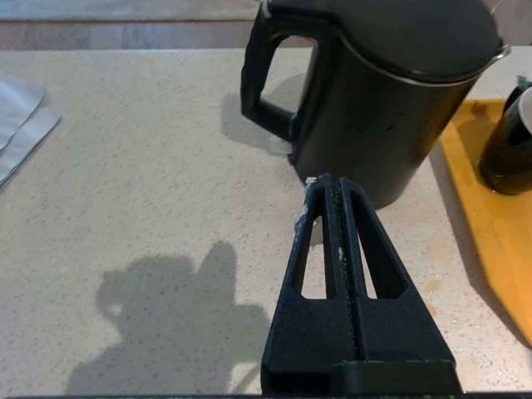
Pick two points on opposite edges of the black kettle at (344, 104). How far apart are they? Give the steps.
Physical span ≈ 17.5 cm
Opposite edges: (241, 104), (459, 104)
Span in the image = 459 − 241 = 218 px
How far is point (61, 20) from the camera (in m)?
1.491
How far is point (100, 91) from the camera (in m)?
0.402
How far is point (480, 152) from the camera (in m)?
0.433
